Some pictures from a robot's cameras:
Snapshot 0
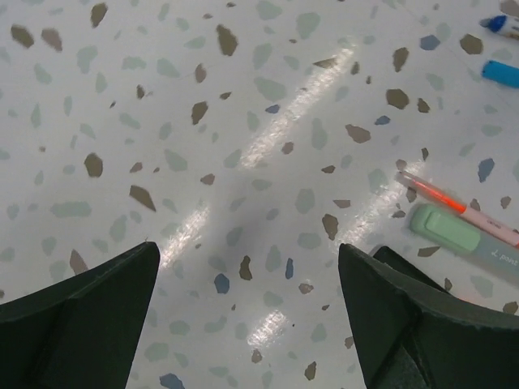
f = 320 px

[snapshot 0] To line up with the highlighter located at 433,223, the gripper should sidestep right.
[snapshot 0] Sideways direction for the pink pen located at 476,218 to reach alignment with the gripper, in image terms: left.
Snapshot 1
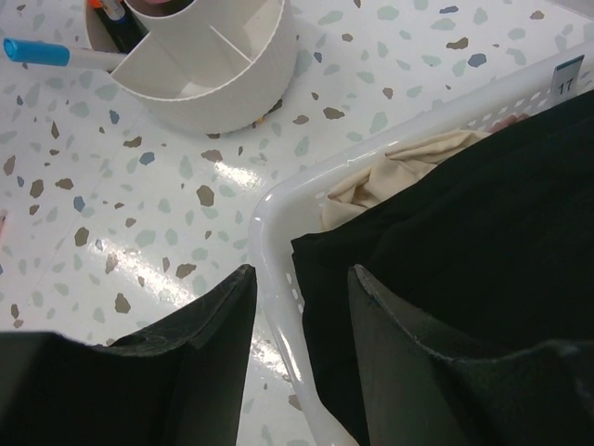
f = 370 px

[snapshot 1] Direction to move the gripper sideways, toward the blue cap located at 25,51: left.
